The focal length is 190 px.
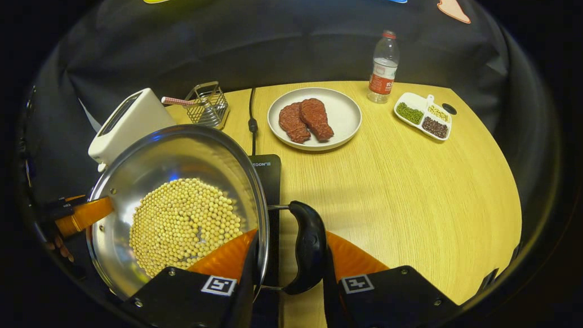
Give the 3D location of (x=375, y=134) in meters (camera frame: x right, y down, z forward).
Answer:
(0.185, -0.070, 0.357)

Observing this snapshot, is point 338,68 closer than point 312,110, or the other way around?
point 312,110

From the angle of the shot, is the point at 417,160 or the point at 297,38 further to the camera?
the point at 297,38

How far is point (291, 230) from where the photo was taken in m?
0.243

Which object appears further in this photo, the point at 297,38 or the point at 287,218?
the point at 297,38

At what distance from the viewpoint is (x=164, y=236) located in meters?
0.172

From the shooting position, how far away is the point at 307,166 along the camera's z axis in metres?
0.333

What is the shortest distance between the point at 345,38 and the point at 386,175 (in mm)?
426

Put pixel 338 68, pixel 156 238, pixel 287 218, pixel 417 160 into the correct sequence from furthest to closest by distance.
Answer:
1. pixel 338 68
2. pixel 417 160
3. pixel 287 218
4. pixel 156 238

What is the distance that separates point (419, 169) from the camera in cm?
29.2

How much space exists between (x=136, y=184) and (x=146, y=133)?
0.147 m

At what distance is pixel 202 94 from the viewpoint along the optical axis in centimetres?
41.1

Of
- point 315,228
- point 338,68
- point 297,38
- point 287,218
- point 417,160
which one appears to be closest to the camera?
point 315,228

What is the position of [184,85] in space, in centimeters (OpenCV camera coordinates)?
(-32.8, -27.3, 43.4)

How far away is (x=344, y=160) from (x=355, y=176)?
42 millimetres

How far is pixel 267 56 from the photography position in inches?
16.64

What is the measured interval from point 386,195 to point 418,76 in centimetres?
51.9

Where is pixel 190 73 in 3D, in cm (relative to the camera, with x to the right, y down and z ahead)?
(-29.7, -30.1, 40.5)

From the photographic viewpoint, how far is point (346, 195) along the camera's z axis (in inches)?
11.42

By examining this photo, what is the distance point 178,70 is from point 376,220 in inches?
25.01

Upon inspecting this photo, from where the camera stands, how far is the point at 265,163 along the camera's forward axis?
0.890 ft

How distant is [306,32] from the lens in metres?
0.360

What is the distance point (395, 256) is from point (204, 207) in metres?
0.290
